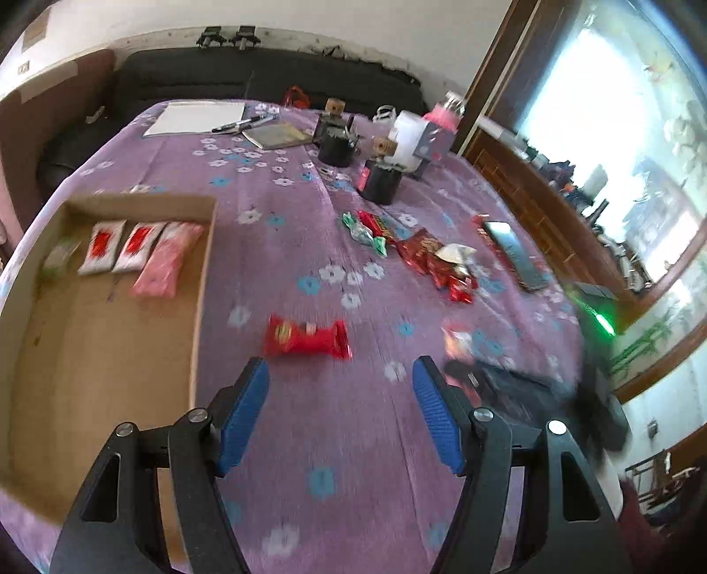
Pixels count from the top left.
Looking at the red snack packet at (306, 337) and point (385, 248), the camera sits closer to the red snack packet at (306, 337).
From the lens, the pink packet at (161, 261) is about 189 mm away.
From where the picture was taken, point (182, 303) is about 189 mm away.
From the viewpoint of this photo, point (206, 86) is 920 mm away.
The range from the camera to point (207, 181) is 281 mm.
Relative to the camera, point (335, 186) sits at a depth of 351 mm.
Of point (335, 208) and point (273, 465), the more distant from the viewpoint is point (335, 208).
